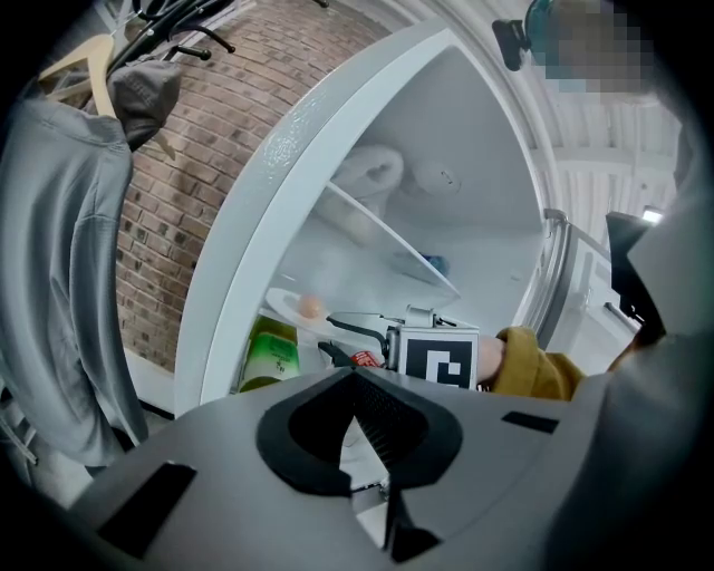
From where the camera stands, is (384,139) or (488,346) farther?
(384,139)

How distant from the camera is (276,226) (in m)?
0.075

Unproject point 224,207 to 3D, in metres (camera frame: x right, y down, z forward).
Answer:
(-0.061, -0.036, 0.063)

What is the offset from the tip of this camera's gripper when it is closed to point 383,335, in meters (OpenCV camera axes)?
(0.023, 0.002, 0.074)

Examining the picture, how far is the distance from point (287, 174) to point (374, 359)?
18.02 inches

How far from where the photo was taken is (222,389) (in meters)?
0.087

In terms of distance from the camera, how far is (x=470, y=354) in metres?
0.091

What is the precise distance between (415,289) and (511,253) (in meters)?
0.290

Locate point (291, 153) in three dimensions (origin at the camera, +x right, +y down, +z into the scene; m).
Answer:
(-0.031, -0.064, 0.066)

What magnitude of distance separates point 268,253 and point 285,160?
0.047m

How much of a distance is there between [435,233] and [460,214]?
12.4 centimetres

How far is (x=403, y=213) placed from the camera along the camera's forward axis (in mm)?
541

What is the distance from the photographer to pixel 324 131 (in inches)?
2.62

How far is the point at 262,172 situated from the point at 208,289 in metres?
0.064

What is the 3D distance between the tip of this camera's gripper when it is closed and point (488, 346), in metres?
0.130

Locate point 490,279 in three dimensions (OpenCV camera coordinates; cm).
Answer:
(32.6, -1.6, 34.5)

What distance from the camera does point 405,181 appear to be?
0.405 m

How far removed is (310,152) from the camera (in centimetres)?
6.9

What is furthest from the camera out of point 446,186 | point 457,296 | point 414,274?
point 414,274

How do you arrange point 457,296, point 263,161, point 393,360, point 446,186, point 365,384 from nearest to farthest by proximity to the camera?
point 263,161, point 365,384, point 393,360, point 446,186, point 457,296

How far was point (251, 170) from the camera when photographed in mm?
62

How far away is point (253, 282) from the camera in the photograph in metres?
0.079

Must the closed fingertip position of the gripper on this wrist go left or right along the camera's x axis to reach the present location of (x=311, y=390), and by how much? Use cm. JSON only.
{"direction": "left", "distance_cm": 3.0}

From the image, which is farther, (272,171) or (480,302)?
(480,302)

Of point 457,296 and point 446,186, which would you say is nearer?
point 446,186

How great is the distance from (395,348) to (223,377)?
124mm

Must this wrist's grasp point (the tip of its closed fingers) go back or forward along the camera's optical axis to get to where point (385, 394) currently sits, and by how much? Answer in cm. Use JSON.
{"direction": "back", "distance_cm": 3.5}
